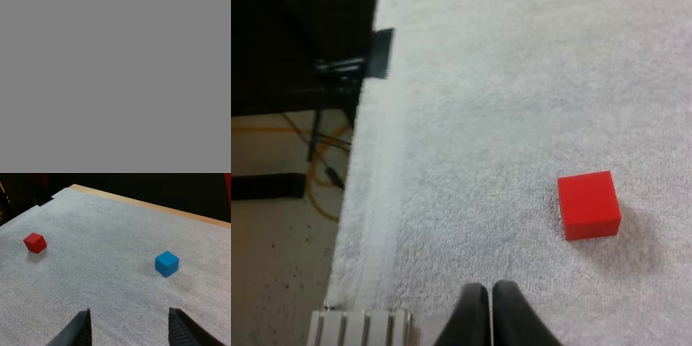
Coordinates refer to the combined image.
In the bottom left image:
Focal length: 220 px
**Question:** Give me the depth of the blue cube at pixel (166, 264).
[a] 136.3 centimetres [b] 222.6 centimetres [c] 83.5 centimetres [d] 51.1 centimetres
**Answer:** [d]

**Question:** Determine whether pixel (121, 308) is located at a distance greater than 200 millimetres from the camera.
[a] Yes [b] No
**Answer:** [a]

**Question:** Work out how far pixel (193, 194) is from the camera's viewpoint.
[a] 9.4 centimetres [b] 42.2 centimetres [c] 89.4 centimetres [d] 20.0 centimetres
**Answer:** [c]

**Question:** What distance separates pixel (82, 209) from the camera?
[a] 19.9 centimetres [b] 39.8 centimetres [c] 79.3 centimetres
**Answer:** [c]

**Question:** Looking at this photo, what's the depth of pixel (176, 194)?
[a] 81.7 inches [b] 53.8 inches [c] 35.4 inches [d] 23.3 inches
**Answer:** [c]

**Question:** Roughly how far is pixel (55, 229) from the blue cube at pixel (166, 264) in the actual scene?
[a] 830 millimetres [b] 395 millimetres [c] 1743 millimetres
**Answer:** [b]

